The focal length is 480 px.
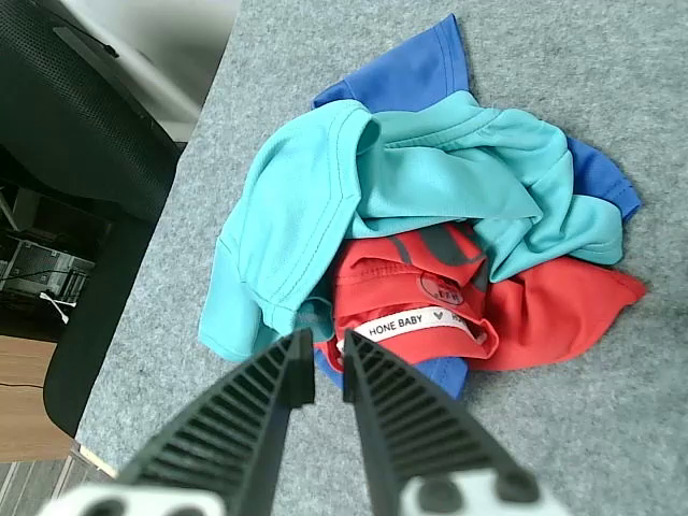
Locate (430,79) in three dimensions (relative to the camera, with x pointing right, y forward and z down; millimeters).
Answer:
(66, 363, -134)

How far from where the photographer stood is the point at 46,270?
1.385m

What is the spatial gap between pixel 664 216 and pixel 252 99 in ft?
1.124

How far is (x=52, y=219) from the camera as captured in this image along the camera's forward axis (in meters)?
1.725

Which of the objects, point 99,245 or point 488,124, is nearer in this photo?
point 488,124

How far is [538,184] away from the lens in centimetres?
27.6

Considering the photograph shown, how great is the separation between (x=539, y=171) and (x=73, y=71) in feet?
1.556

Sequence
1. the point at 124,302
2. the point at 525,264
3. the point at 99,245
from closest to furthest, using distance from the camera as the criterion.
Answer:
the point at 525,264 → the point at 124,302 → the point at 99,245

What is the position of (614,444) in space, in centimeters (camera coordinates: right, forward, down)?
(14.3, 25.6, 9.8)

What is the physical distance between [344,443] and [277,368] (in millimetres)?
230

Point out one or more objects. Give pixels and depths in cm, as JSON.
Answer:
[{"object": "black chair", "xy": [75, 141], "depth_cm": 60.9}]

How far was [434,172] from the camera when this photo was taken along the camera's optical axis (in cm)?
24.5

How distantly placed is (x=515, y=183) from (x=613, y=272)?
72mm

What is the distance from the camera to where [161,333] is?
42.3 centimetres

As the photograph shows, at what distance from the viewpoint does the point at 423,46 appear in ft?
1.213

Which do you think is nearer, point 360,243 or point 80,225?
point 360,243

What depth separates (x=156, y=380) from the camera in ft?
1.348

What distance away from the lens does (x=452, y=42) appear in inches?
14.11
